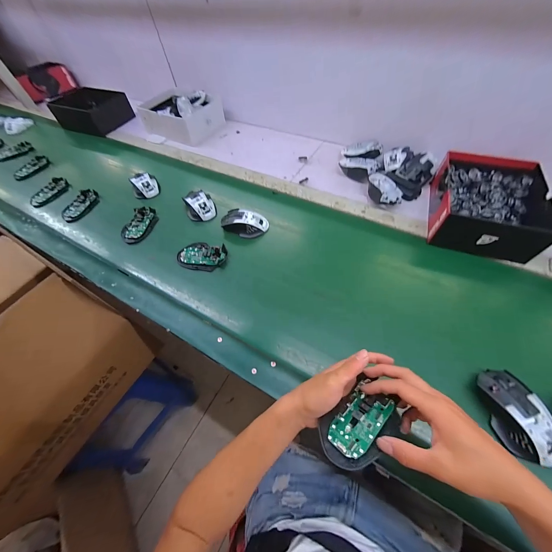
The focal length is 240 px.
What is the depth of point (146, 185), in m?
0.66
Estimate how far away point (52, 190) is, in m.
0.71
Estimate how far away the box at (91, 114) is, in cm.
94.1
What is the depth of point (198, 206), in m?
0.60
